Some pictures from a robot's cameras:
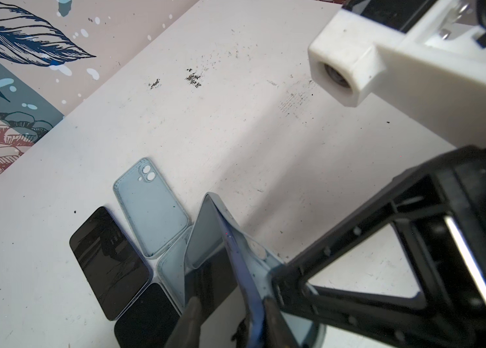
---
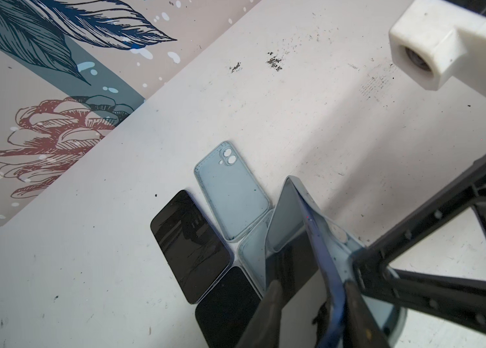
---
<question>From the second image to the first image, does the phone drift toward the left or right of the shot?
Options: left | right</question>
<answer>left</answer>
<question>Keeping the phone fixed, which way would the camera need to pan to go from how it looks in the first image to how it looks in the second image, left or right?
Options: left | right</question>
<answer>left</answer>
